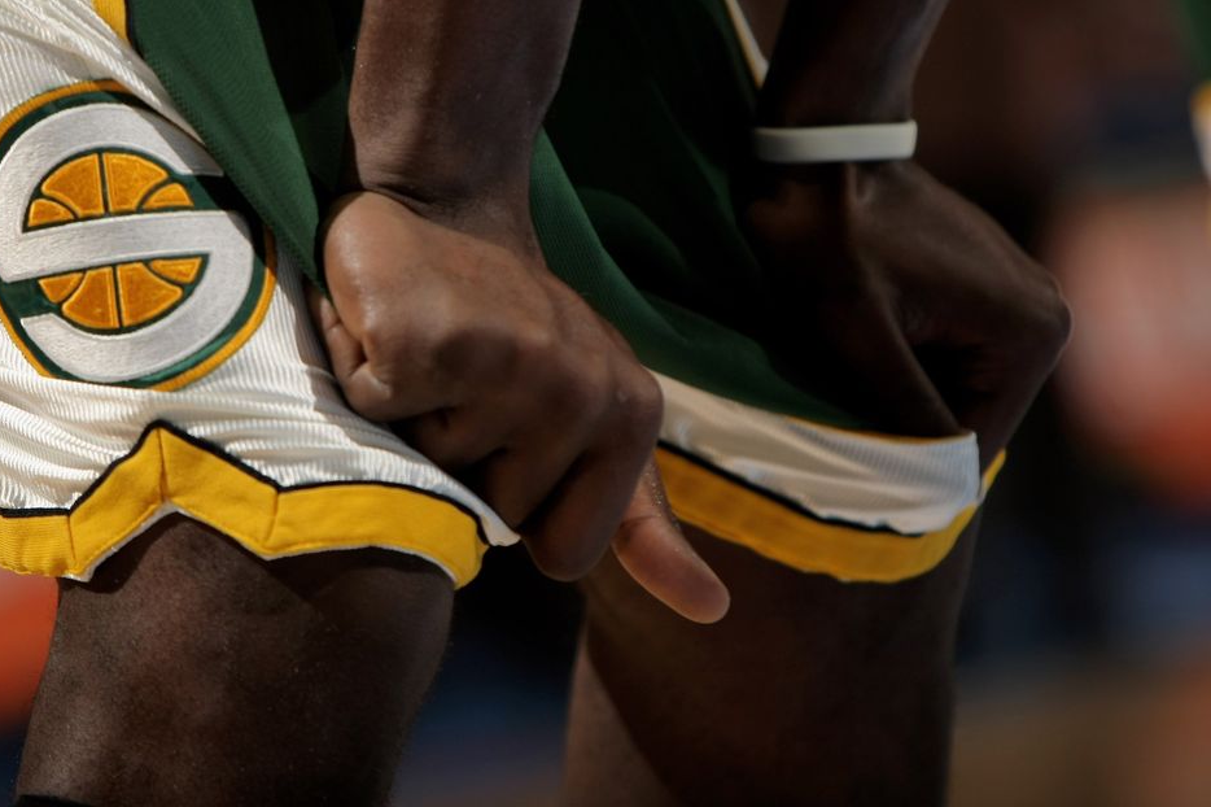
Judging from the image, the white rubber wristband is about 7.0 centimetres long.
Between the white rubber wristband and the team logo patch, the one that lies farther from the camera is the white rubber wristband.
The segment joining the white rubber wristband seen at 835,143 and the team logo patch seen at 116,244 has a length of 34.7 centimetres.
